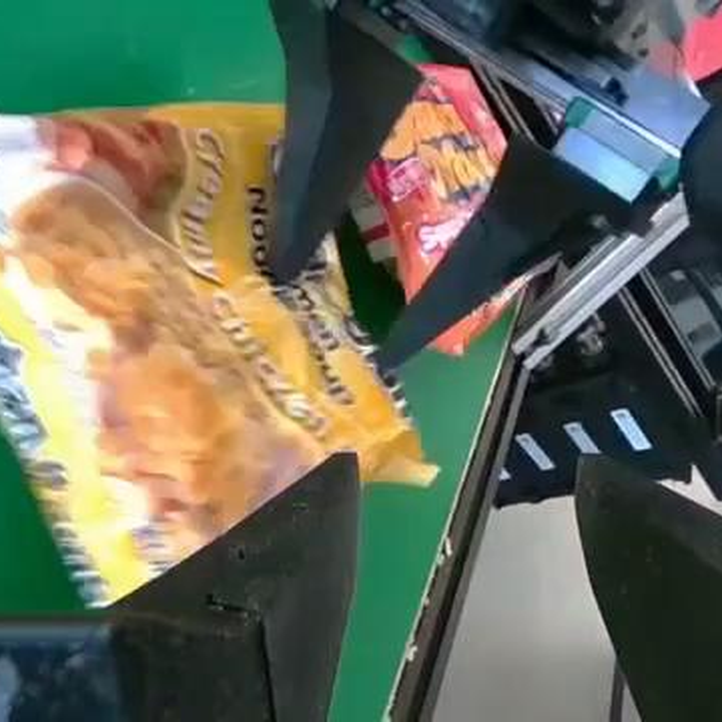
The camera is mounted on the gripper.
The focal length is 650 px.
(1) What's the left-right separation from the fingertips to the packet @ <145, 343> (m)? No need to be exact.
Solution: 0.07 meters left
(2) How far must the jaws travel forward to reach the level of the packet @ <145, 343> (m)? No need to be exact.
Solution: 0.04 meters
